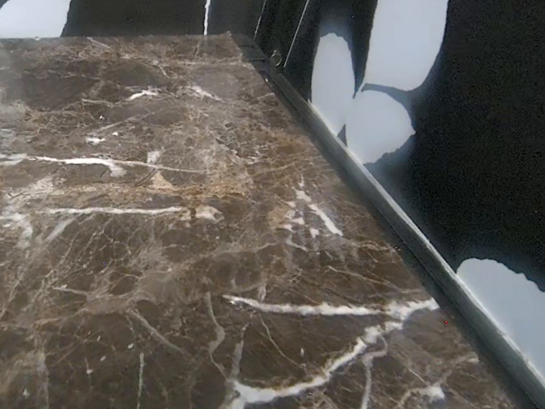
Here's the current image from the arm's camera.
> i need the depth for point [542, 232]
Measure in mm.
333 mm
> Point [374, 304] is how far from the camera (mm)?
267 mm
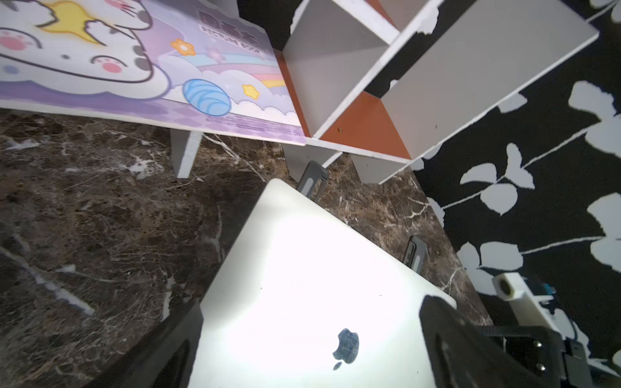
> i need the depth for point [397, 168]
Measure in mm.
424 mm
> Point [245, 68] is how far from the camera (mm)?
238 mm
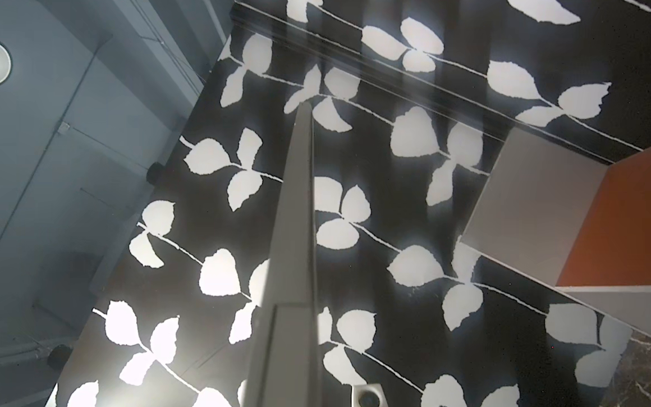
> i need the depth for point [380, 5]
Measure in mm.
664 mm
> Point [640, 138] is how far from the camera (mm)?
671 mm
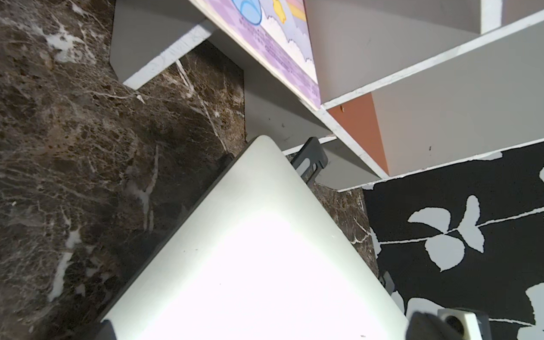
> i need the depth for point [502, 268]
Measure in mm.
651 mm
> Point [385, 163] is how far from the camera (mm)?
440 mm
